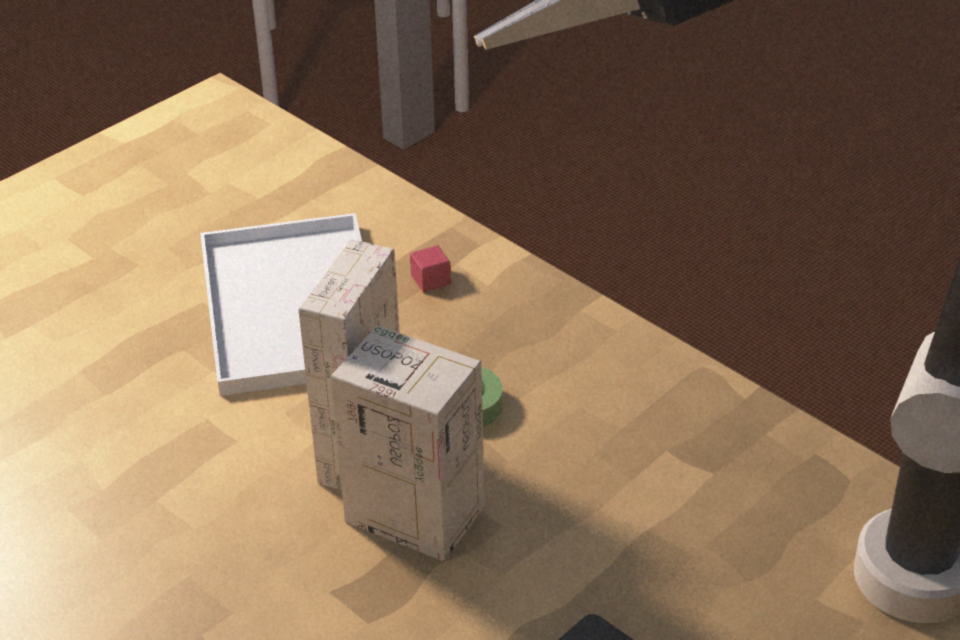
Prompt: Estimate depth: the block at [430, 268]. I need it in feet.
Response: 5.0

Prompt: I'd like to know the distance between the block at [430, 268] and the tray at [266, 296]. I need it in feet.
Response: 0.5

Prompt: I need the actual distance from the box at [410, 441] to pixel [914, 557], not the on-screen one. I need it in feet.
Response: 1.2

